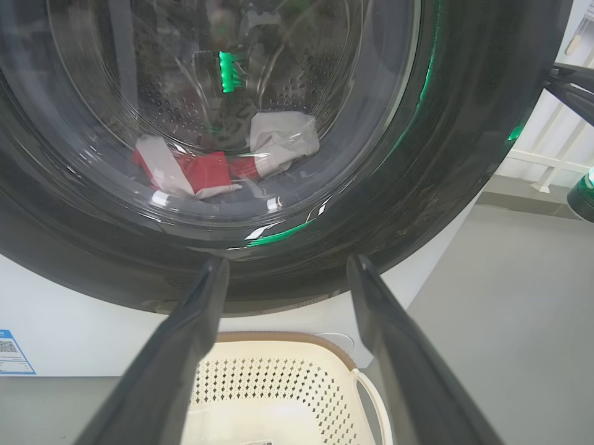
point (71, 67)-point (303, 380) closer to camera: point (71, 67)
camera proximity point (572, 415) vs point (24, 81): point (24, 81)
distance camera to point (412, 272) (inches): 16
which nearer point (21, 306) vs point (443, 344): point (21, 306)
